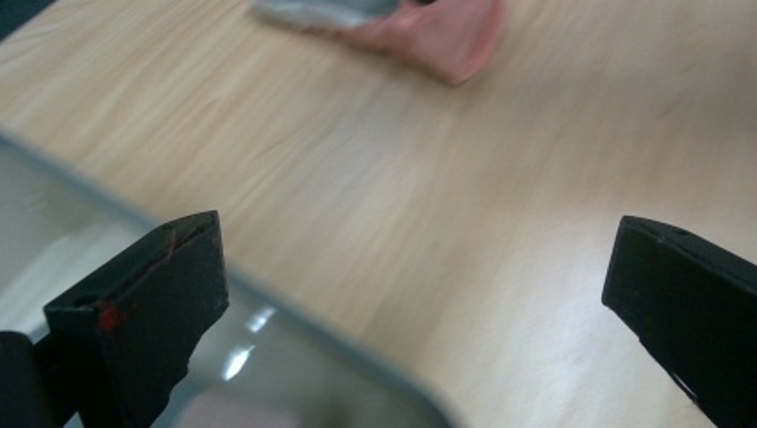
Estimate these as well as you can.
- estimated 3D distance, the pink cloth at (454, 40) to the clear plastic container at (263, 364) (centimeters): 22.8
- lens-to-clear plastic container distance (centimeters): 20.6
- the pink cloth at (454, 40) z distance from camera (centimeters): 25.2
